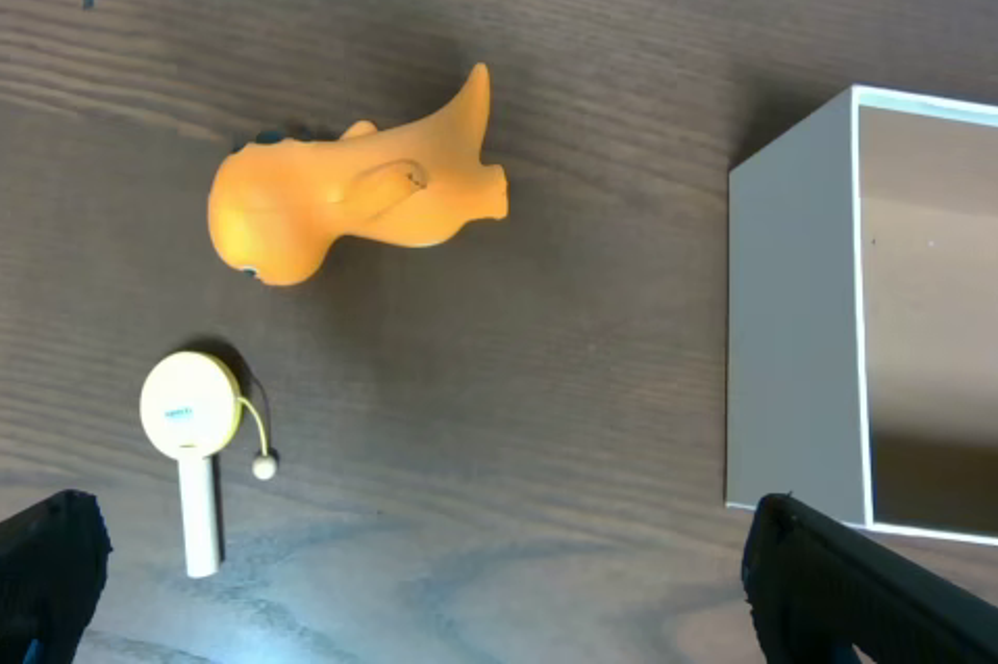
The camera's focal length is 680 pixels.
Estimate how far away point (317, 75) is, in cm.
37.8
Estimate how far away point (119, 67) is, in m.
0.368
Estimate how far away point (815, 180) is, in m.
0.305
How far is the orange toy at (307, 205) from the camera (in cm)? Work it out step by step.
Actual size: about 13.0 cm
Endpoints: (214, 238), (480, 146)
Size in the image = sqrt((480 - 214)^2 + (238 - 146)^2) = 281 px
Depth = focal length * actual size / size in the image = 680 * 13.0 / 281 = 31.5 cm
